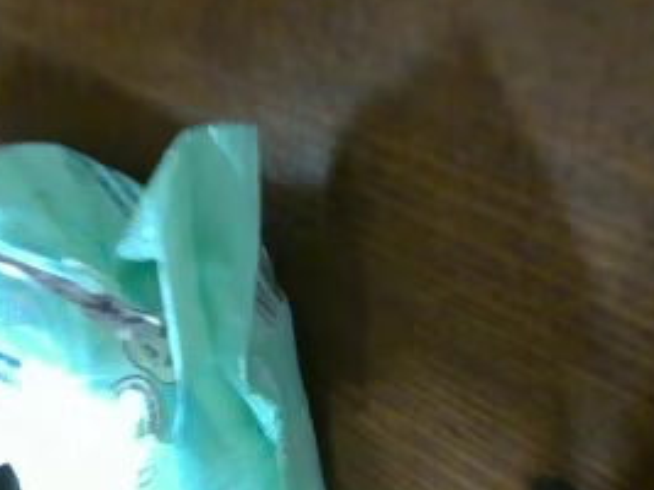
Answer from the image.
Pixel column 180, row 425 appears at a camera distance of 10.5 centimetres.
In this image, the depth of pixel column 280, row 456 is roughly 11.1 centimetres.
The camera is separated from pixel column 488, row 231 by 10.5 centimetres.
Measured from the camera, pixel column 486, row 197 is 10.5 centimetres away.
